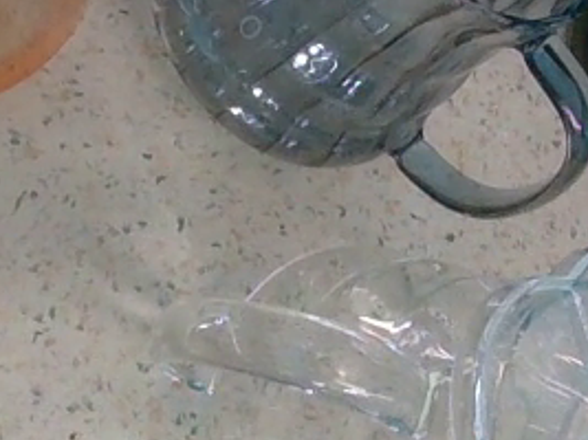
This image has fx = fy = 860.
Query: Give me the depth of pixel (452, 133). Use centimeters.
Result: 31.7
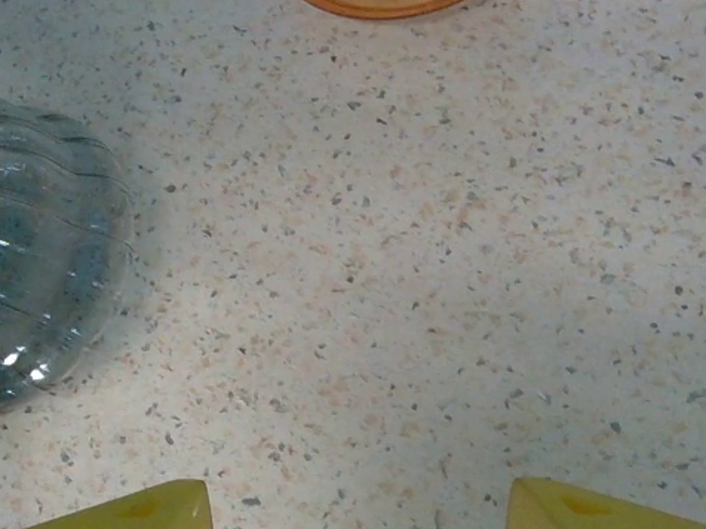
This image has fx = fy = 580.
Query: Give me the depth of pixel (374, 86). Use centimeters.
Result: 19.9
